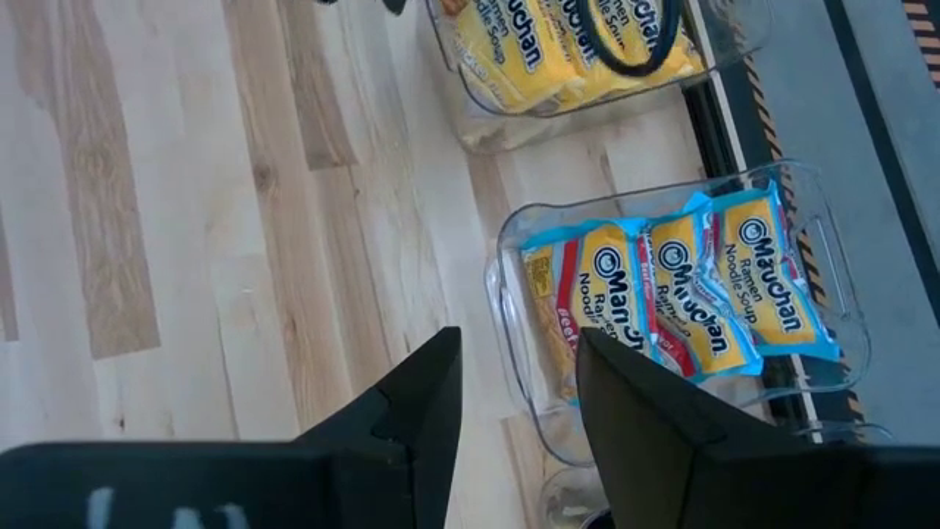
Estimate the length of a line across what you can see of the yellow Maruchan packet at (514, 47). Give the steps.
Real size ≈ 7.4 cm
Opposite edges: (464, 72), (554, 28)
Size in the image = √((554 − 464)² + (72 − 28)²) = 100 px
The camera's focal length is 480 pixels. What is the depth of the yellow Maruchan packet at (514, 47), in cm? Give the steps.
Distance from the camera = focal length × real size ÷ size in the image = 480 × 7.4 ÷ 100 = 35.5 cm
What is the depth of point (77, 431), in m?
0.34
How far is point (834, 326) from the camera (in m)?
0.36
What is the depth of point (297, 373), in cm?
37.0
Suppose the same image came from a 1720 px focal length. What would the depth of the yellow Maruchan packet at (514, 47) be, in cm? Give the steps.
Distance from the camera = focal length × real size ÷ size in the image = 1720 × 7.4 ÷ 100 = 127.3 cm
